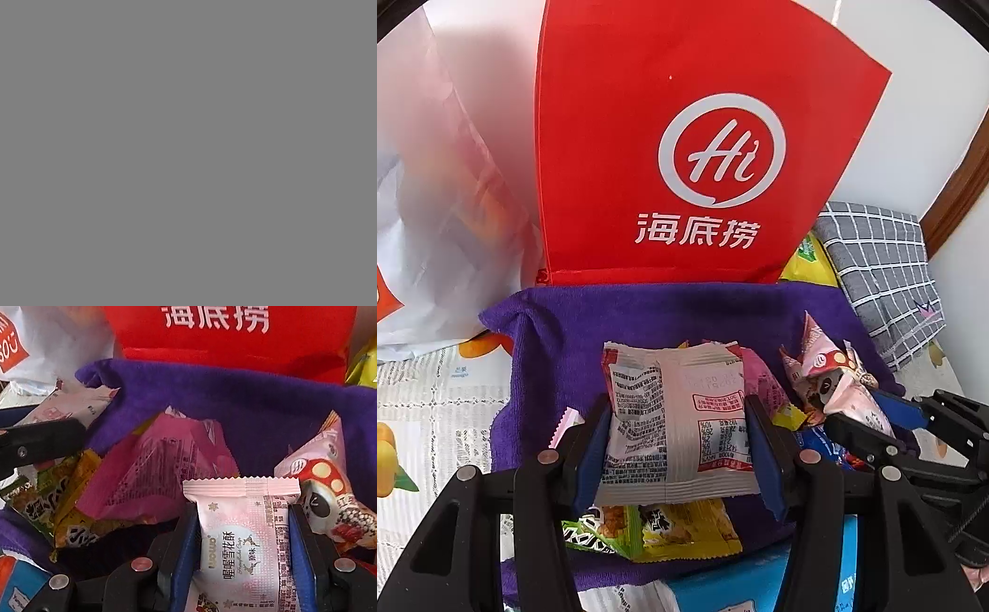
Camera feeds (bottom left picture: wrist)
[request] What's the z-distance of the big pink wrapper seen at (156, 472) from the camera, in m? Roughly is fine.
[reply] 0.16 m.
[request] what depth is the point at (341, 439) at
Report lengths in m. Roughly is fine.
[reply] 0.16 m.
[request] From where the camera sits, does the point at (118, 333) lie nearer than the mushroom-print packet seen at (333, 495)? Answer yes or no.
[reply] No.
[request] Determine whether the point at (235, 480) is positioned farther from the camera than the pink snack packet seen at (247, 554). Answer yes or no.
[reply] Yes.
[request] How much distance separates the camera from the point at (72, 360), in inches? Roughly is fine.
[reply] 11 in.
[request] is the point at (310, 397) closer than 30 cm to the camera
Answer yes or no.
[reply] Yes.
